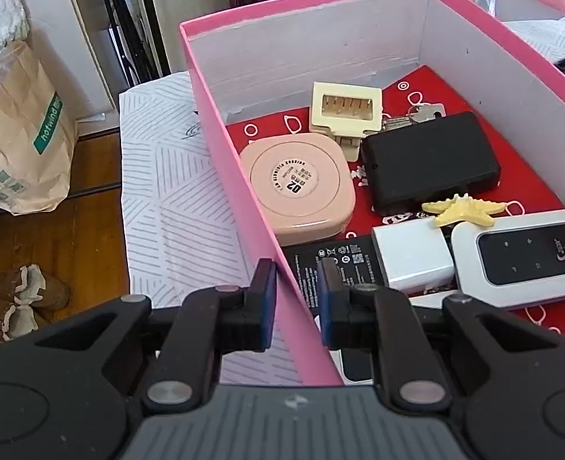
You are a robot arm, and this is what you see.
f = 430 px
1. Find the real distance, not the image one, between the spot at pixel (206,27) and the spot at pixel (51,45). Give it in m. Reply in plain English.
I get 0.980 meters.
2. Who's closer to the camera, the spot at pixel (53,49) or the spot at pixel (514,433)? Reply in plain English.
Pretty sure it's the spot at pixel (514,433).
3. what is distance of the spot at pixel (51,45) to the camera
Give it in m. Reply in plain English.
Roughly 0.963 meters.
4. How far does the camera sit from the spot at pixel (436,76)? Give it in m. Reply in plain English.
It's 0.332 meters away.
